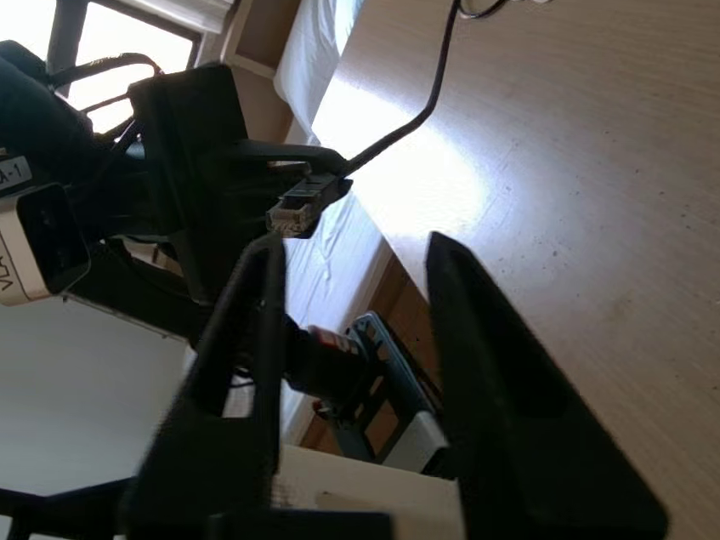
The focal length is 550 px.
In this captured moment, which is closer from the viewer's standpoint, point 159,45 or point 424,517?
point 424,517

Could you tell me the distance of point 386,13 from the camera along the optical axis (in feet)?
3.172

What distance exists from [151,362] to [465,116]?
7.197 ft

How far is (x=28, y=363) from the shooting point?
2114 mm

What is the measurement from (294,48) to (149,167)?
2127 millimetres

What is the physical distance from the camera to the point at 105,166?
0.863 feet

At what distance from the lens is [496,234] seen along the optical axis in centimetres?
53.9

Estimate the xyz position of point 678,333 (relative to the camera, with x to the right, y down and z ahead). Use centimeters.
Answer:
(19.2, 3.8, 35.0)

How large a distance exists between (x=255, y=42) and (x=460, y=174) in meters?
1.934

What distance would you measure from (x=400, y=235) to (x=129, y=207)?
48.0 centimetres

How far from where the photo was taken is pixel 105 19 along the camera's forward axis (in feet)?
7.320

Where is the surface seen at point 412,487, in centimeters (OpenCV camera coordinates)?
(4.0, 16.9, 43.3)

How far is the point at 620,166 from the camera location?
42.4 centimetres

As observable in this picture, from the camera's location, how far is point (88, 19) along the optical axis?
221.5 centimetres

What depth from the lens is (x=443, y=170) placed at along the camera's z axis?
0.657 metres

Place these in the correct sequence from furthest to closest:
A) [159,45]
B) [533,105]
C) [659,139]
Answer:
[159,45], [533,105], [659,139]

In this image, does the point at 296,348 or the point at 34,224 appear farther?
the point at 296,348

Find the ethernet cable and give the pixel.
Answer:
(435, 90)
